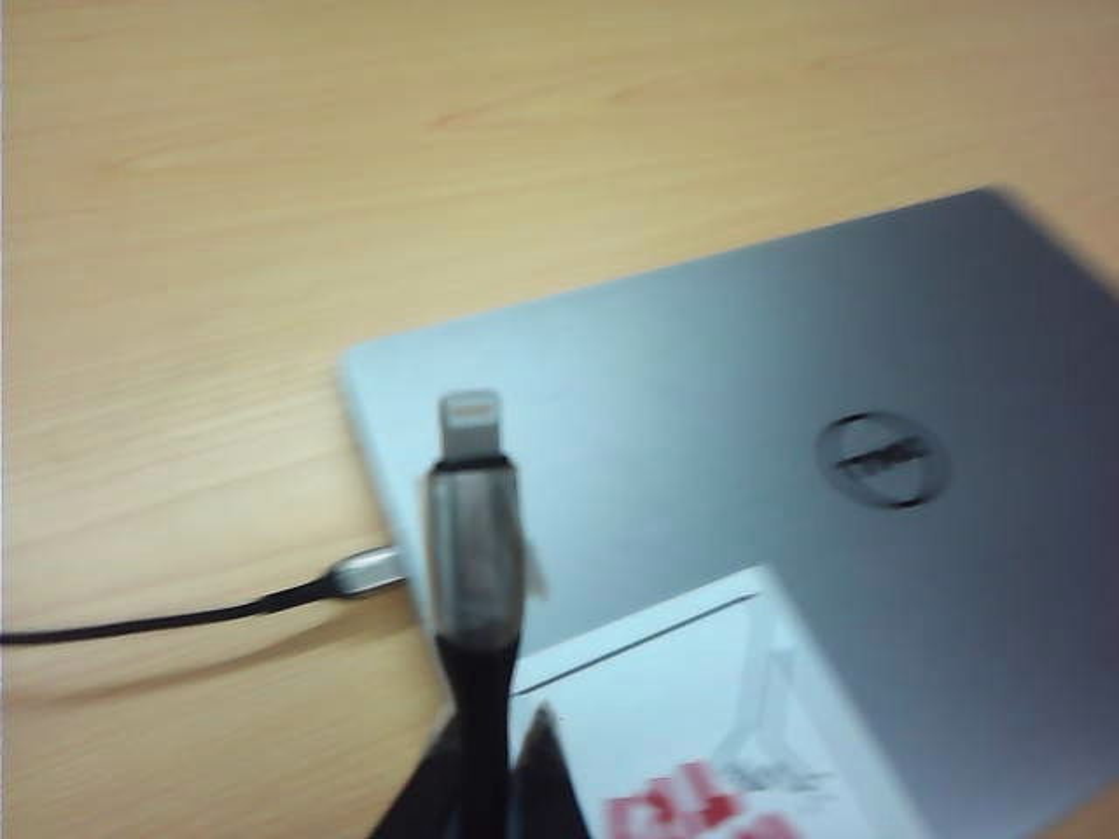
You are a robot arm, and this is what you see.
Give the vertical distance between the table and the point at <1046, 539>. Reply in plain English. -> It's 0.018 m up.
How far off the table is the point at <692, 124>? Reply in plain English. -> It's 0.000 m up.
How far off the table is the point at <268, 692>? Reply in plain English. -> Its height is 0.000 m.
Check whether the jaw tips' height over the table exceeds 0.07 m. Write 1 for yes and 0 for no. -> 1
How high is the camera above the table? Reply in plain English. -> The camera is at 0.231 m.
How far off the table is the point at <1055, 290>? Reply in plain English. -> It's 0.020 m up.
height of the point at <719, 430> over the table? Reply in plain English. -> It's 0.020 m up.
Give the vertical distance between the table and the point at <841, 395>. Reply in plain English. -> It's 0.020 m up.
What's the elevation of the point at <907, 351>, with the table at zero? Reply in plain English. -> It's 0.019 m up.
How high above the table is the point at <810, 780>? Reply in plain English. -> Its height is 0.019 m.
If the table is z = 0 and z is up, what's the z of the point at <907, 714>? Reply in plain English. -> It's 0.018 m up.
